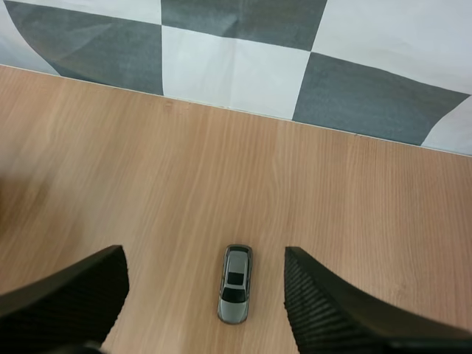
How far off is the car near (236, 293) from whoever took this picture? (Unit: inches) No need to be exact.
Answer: I'd estimate 10 in.
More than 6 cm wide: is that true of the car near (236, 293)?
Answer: nope
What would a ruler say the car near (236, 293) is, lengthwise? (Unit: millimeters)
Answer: 66 mm, roughly.
